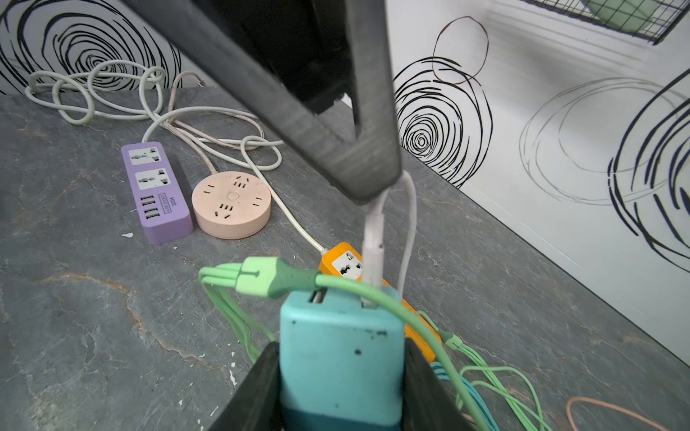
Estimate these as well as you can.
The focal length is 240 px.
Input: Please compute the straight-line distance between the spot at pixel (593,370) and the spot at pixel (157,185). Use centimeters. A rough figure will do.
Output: approximately 62 centimeters
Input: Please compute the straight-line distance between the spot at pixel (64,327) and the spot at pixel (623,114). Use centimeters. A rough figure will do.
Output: approximately 75 centimeters
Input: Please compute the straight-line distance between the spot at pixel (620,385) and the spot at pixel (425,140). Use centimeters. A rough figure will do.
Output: approximately 52 centimeters
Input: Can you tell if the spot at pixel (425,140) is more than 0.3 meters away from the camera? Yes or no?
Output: yes
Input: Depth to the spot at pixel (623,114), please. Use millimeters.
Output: approximately 376 millimeters
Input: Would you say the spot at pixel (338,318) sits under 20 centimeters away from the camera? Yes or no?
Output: yes
